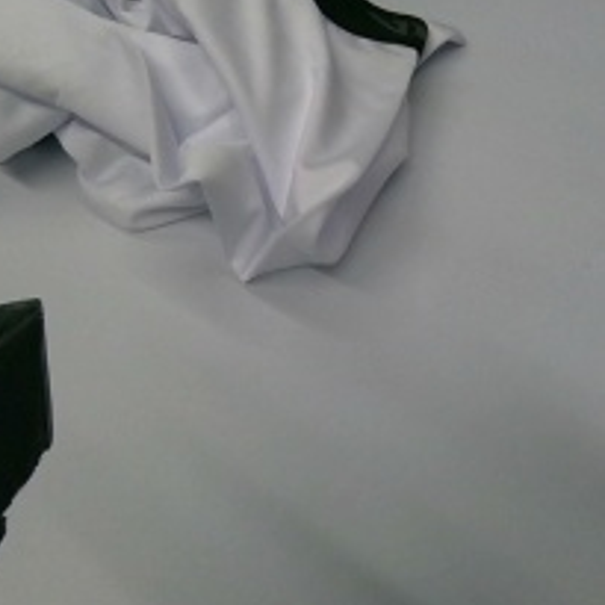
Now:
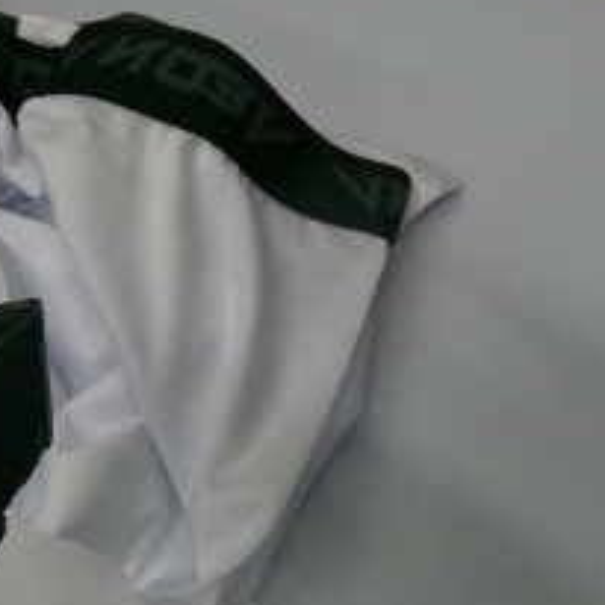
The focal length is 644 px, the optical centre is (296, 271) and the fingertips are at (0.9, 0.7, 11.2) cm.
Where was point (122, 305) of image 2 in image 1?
[232, 62]
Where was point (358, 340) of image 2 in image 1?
[401, 105]
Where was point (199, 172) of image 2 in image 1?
out of view
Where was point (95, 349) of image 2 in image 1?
[206, 107]
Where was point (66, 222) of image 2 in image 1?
[187, 7]
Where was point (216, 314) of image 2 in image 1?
[299, 74]
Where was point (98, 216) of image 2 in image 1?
[210, 5]
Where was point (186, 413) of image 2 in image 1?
[282, 135]
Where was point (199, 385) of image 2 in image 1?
[289, 117]
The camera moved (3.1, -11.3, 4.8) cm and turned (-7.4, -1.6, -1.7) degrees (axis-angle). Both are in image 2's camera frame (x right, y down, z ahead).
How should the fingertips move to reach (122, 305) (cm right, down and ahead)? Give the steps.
Match in image 1: (232, 62)
Lens distortion: small
Without the rotation = (232, 62) rotated by (7.4, 1.6, 1.7) degrees = (255, -36)
Disparity in y = -36 - 305 = -341 px
Pixels from centre = -36 - 271 = -307 px
Depth = (focal length · move down - pixels from centre · move ahead) / disparity = (644 · (-11.3) - (-307) · 4.8) / (-341) = (-7277.2 - (-1473.6)) / (-341) = -5803.6 / (-341) = 17.0 cm
Right of the camera = (x - centre x) · depth / focal length = (122 - 296) · 17.0 / 644 = -4.6 cm
Down from the camera = (y - centre y) · depth / focal length = (305 - 271) · 17.0 / 644 = 0.9 cm
From the fingertips = (right, down, depth) - fingertips = (-4.6, 0.9, 17.0) - (0.9, 0.7, 11.2) = (-5.5, 0.2, 5.8) cm
Is that point where the fingertips would close? no
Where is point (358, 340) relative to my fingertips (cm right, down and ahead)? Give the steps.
Match in image 1: (401, 105)
Lens distortion: small
Without the rotation = (401, 105) rotated by (7.4, 1.6, 1.7) degrees = (431, 15)
Disparity in y = 15 - 340 = -325 px
Pixels from centre = 15 - 271 = -256 px
Depth = (focal length · move down - pixels from centre · move ahead) / disparity = (644 · (-11.3) - (-256) · 4.8) / (-325) = (-7277.2 - (-1228.8)) / (-325) = -6048.4 / (-325) = 18.6 cm
Right of the camera = (x - centre x) · depth / focal length = (358 - 296) · 18.6 / 644 = 1.8 cm
Down from the camera = (y - centre y) · depth / focal length = (340 - 271) · 18.6 / 644 = 2.0 cm
From the fingertips = (right, down, depth) - fingertips = (1.8, 2.0, 18.6) - (0.9, 0.7, 11.2) = (0.9, 1.3, 7.4) cm
Is that point where the fingertips would close? no
